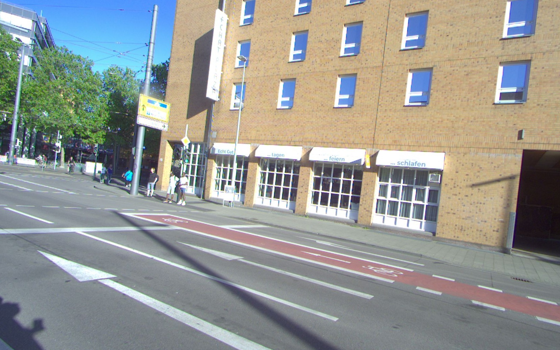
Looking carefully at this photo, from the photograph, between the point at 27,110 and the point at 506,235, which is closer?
the point at 506,235

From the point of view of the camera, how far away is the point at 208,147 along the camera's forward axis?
77.8 feet

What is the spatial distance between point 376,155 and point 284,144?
18.9 feet

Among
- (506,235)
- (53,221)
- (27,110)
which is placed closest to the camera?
(53,221)

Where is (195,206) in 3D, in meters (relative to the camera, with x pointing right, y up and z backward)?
(-4.72, -1.74, -18.86)

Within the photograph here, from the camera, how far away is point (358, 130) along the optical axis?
17.8 metres

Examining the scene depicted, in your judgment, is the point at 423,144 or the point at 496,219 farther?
the point at 423,144

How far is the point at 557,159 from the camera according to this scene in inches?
599

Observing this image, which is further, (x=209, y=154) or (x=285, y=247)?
(x=209, y=154)

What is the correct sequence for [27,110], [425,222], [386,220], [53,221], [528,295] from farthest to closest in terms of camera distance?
[27,110] > [386,220] > [425,222] > [53,221] > [528,295]

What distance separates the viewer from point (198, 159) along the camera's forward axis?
2486 cm

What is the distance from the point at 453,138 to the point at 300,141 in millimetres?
8112

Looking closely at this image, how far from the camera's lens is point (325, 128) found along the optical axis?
62.0ft

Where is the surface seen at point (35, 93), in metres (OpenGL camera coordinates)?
(-38.11, 12.13, -54.46)

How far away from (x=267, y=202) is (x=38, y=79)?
5862cm

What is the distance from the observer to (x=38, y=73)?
5667 cm

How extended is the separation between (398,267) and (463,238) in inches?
309

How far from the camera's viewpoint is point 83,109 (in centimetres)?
5907

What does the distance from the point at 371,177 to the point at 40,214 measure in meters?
13.8

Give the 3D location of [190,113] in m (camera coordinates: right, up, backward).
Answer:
(-6.63, 4.35, -25.39)

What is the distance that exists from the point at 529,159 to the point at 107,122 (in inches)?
1954

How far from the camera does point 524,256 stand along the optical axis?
43.6ft

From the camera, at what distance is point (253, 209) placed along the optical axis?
2084 centimetres
